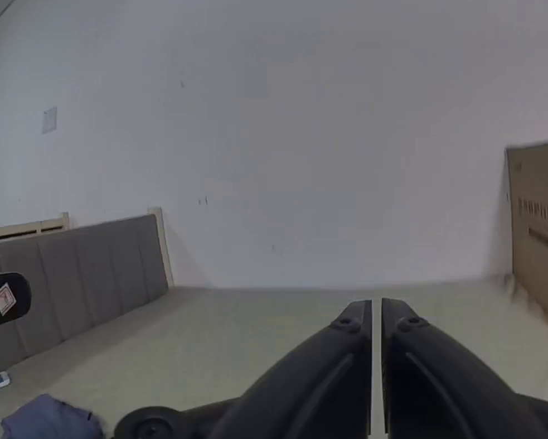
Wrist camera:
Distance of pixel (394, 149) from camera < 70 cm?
No
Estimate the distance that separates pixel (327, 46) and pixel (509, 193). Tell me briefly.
Around 91.4 cm.
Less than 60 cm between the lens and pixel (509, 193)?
No
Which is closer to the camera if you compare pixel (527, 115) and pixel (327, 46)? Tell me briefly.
That's pixel (527, 115).
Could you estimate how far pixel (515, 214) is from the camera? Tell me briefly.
Roughly 87.8 cm.
